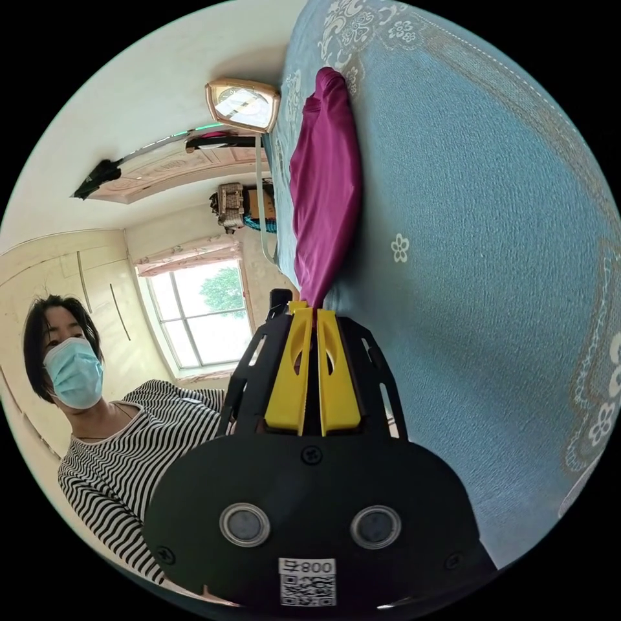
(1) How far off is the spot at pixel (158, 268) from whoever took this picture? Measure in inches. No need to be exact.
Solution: 126in
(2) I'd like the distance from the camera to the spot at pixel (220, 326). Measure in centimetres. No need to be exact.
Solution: 437cm
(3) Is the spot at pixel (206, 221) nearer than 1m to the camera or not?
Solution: nope
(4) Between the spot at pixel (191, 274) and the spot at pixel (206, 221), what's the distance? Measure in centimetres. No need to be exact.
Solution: 127cm
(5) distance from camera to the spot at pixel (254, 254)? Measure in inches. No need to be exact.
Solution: 148in
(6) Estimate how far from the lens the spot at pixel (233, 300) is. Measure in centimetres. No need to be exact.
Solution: 415cm
